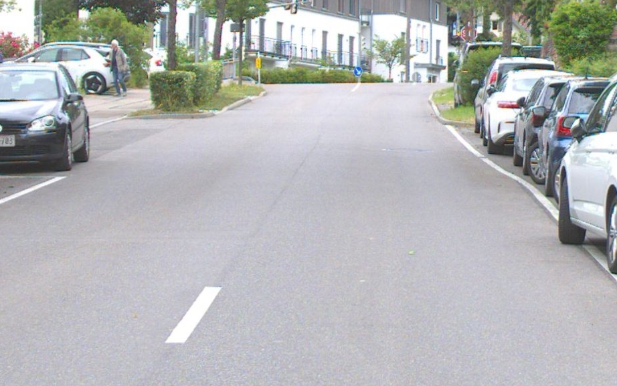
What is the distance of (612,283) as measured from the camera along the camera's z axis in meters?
17.4

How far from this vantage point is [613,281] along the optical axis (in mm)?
17654

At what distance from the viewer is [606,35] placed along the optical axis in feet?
240

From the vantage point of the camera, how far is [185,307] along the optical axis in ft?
49.9

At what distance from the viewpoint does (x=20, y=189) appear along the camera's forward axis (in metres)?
27.4

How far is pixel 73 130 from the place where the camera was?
30861 millimetres
